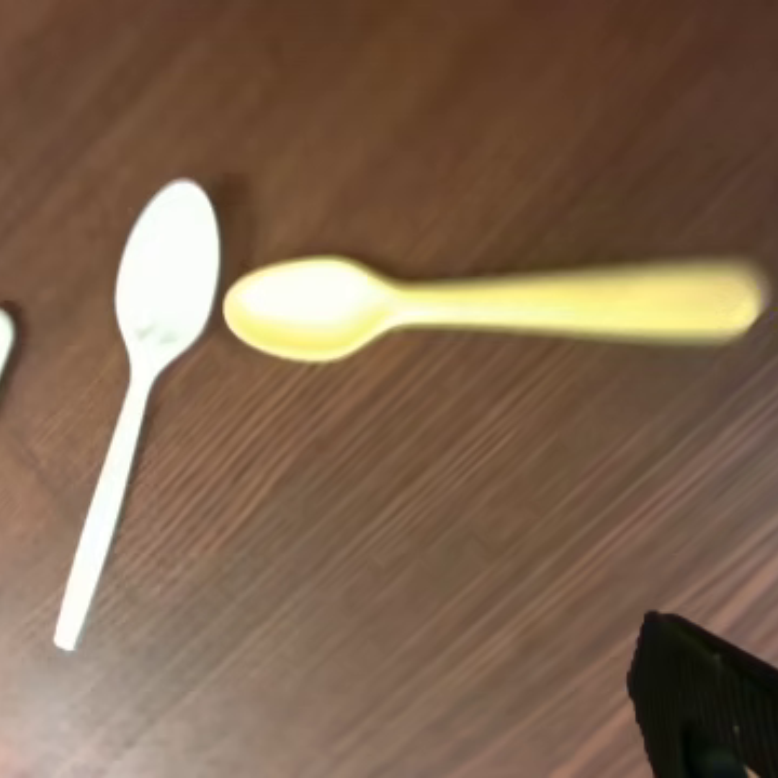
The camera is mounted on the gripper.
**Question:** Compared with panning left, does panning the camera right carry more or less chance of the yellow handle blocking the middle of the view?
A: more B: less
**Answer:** A: more

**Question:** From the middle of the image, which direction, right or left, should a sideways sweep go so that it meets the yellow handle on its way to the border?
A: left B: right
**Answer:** B: right

